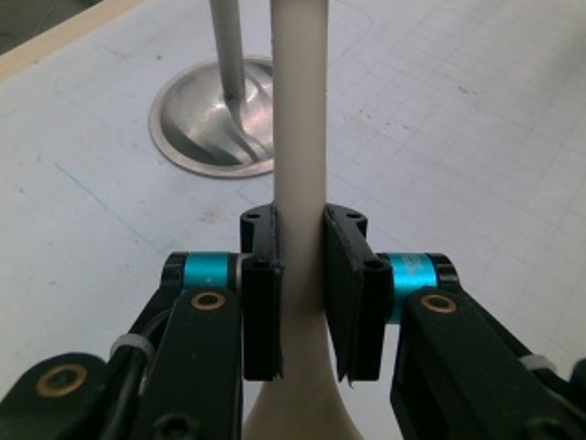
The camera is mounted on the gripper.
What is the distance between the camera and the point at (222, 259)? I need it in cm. 8.2
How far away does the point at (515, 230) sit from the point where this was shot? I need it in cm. 28.4
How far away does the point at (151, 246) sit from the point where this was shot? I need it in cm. 26.3
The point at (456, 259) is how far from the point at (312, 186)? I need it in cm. 20.5
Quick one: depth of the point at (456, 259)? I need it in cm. 26.9
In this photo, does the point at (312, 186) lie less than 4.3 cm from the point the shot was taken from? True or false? false
